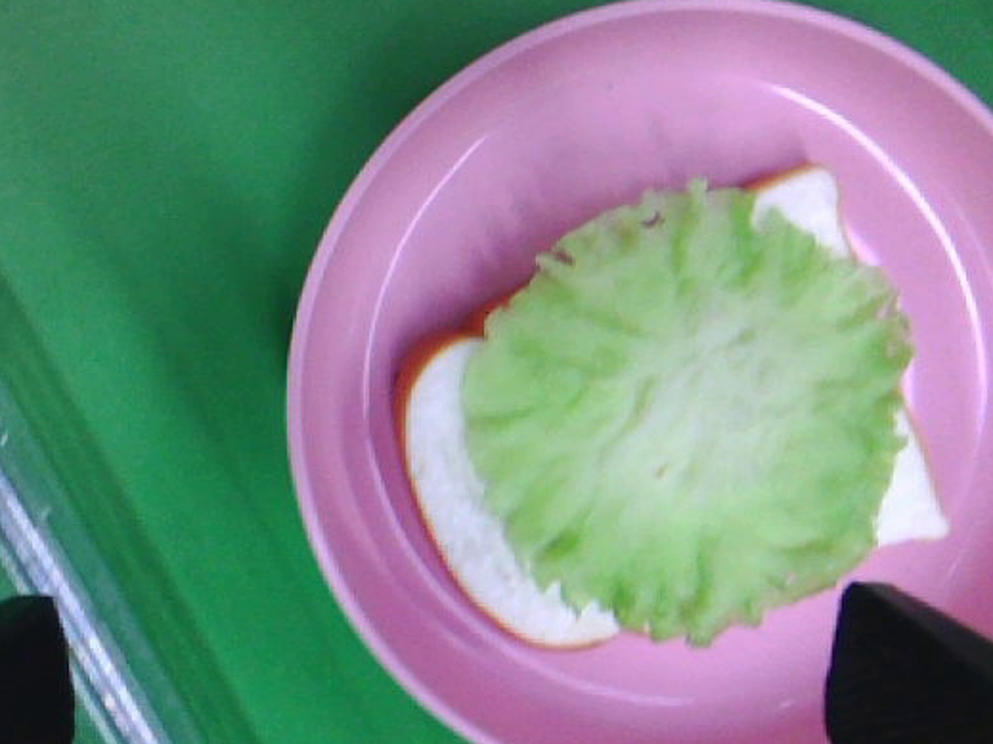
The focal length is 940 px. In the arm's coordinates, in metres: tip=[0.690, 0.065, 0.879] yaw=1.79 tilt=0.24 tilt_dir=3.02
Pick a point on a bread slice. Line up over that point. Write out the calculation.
Bread slice: pixel (467, 534)
Spot straight below the gripper: (402, 464)
Error right in the image ≈ 0.017 m
Error up in the image ≈ -0.018 m
Image right, in the arm's axes = (cos(yaw), sin(yaw)) = (cos(1.79), sin(1.79)) = (-0.217, 0.976)
Image up, in the arm's axes = (-sin(yaw), cos(yaw)) = (-0.976, -0.217)
Move = error right × image right + error up × image up = 0.017 × (-0.217, 0.976) + (-0.018) × (-0.976, -0.217) = (0.014, 0.020) m
Target = tip + move = (0.690, 0.065) + (0.014, 0.020) = (0.704, 0.085) m
Distance to move = √(0.014² + 0.020²) = 0.024 m
Lined up to begin with (within 0.02 m)? 0.024 ≥ 0.02, so no
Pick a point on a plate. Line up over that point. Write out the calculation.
Plate: pixel (620, 100)
Spot straight below the gripper: (402, 464)
Error right in the image ≈ 0.056 m
Error up in the image ≈ 0.093 m
Image right, in the arm's axes = (cos(yaw), sin(yaw)) = (cos(1.79), sin(1.79)) = (-0.217, 0.976)
Image up, in the arm's axes = (-sin(yaw), cos(yaw)) = (-0.976, -0.217)
Move = error right × image right + error up × image up = 0.056 × (-0.217, 0.976) + 0.093 × (-0.976, -0.217) = (-0.103, 0.034) m
Target = tip + move = (0.690, 0.065) + (-0.103, 0.034) = (0.587, 0.099) m
Distance to move = √((-0.103)² + 0.034²) = 0.108 m
Lined up to begin with (within 0.02 m)? 0.108 ≥ 0.02, so no
